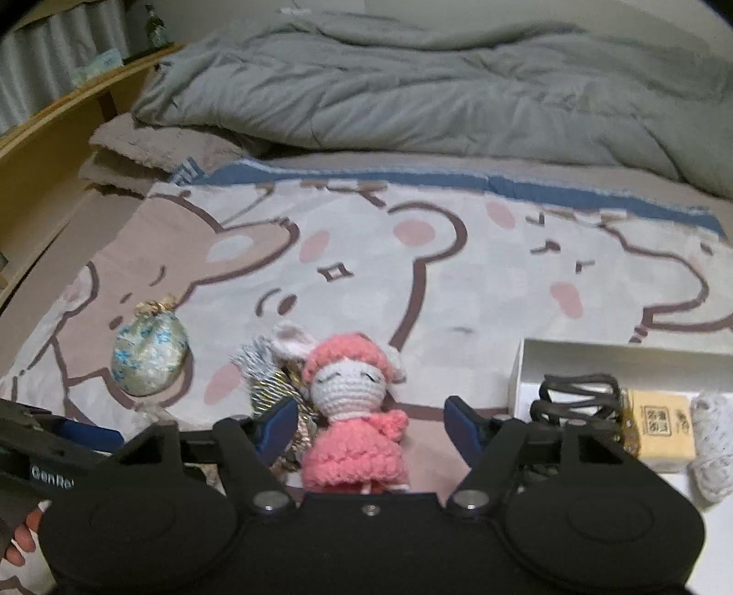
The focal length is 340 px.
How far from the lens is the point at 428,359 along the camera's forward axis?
0.841 feet

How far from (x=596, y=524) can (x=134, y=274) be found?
0.53 m

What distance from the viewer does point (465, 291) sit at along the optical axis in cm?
29.4

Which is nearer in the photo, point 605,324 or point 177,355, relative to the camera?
point 605,324

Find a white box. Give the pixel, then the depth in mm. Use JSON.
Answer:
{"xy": [596, 362], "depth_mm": 193}

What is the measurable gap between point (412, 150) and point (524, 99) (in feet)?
0.75

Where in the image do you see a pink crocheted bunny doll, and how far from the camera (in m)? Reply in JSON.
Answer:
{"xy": [355, 421], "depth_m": 0.188}

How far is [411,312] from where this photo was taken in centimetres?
28.6

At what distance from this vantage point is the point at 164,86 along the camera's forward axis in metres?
0.45

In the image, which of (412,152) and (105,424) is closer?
(105,424)

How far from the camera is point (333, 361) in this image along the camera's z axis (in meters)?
0.20

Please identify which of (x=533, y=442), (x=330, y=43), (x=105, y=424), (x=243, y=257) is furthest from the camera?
(x=330, y=43)

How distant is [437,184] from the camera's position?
41.4 centimetres

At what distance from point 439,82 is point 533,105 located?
18.0 centimetres

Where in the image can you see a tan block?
(660, 421)

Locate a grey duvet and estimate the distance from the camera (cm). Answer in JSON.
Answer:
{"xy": [435, 87], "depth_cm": 50.2}

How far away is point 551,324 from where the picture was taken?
26.1cm

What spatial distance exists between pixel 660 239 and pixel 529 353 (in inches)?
11.57

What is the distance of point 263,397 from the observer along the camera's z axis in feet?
0.70

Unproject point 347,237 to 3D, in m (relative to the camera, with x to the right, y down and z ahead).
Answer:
(-0.029, -0.086, 0.359)

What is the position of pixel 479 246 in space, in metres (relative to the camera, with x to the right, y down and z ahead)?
(0.107, -0.073, 0.329)
